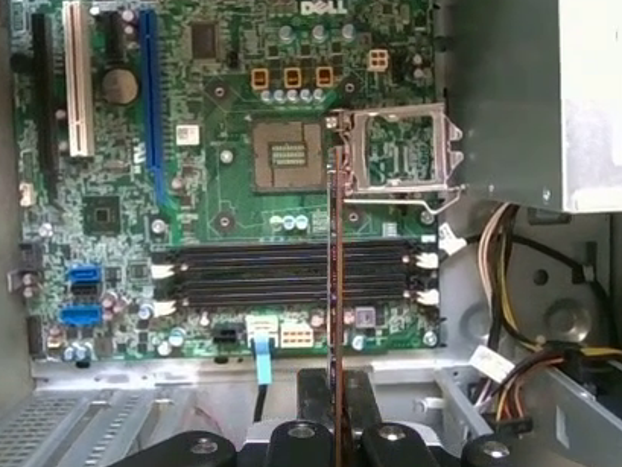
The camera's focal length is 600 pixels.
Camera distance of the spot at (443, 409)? about 0.367 m
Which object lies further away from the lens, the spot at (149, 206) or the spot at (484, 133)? the spot at (149, 206)
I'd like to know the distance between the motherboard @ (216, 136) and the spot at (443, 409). about 0.211 m
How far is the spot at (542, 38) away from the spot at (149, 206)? about 0.227 m
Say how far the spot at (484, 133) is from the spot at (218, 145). about 0.148 m
